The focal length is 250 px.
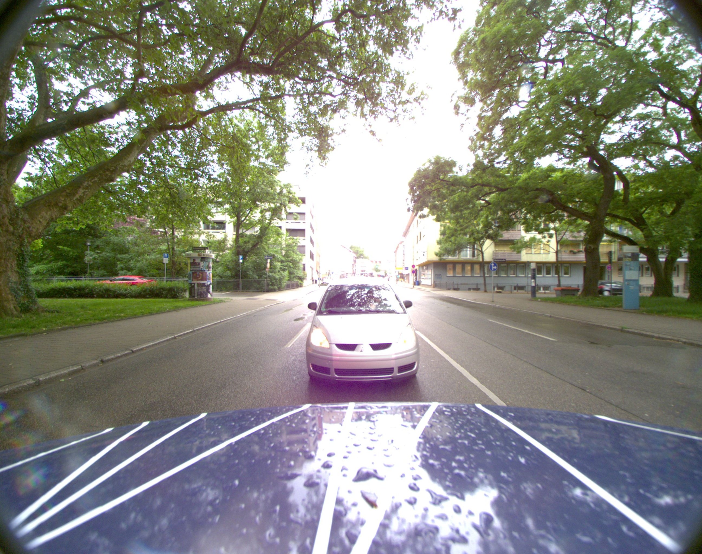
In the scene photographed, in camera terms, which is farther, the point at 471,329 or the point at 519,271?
the point at 519,271

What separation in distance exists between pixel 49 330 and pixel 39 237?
3382 millimetres

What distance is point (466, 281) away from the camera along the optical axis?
34.7 metres

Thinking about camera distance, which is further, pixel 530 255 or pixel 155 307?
pixel 530 255

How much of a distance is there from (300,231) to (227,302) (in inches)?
1315

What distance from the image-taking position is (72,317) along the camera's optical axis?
797 centimetres

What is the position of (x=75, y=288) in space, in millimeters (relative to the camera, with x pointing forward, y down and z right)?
(15799, 572, -17758)

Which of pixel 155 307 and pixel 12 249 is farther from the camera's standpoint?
pixel 155 307

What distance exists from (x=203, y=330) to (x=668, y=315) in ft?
54.6

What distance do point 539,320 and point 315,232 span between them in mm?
57131

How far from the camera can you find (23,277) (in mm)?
7289

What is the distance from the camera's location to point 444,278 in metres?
34.6

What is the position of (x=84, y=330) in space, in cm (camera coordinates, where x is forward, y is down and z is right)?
(712, 147, -775)

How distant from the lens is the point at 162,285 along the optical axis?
16.7 m

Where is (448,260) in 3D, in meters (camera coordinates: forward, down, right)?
(33.46, -2.57, 12.98)

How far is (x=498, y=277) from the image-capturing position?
34802 millimetres

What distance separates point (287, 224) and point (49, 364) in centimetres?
4323

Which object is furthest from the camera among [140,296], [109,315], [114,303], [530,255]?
[530,255]

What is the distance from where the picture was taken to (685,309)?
9.63 metres

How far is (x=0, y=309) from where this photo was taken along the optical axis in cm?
670

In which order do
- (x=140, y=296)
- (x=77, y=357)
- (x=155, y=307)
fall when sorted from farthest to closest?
(x=140, y=296) → (x=155, y=307) → (x=77, y=357)

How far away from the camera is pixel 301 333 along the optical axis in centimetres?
757

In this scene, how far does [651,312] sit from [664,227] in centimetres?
356
